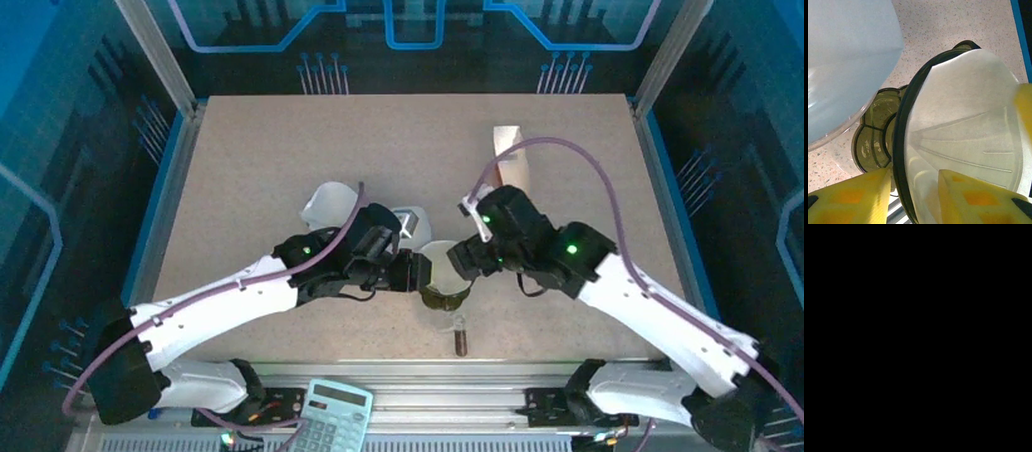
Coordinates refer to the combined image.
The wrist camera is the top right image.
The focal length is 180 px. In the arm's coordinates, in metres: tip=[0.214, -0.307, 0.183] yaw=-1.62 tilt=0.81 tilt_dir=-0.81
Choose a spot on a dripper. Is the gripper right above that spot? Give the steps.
Dripper: pixel (901, 140)
Spot straight below the gripper: (870, 161)
Gap right in the picture: about -0.017 m (measured parallel to the ground, though from here the point appears right of the landing spot)
Gap up in the picture: about 0.021 m
Picture right, in the arm's axes = (cos(yaw), sin(yaw)) = (cos(-1.62), sin(-1.62)) = (-0.049, -0.999)
Picture up, in the arm's axes = (-sin(yaw), cos(yaw)) = (0.999, -0.049)
Move = gap right * picture right + gap up * picture up = -0.017 * (-0.049, -0.999) + 0.021 * (0.999, -0.049) = (0.022, 0.016) m
Goal = tip + move = (0.214, -0.307) + (0.022, 0.016) = (0.236, -0.291) m
Length of the move = sqrt(0.022^2 + 0.016^2) = 0.027 m
Lined up (within 0.02 m)? 0.027 >= 0.02, so no
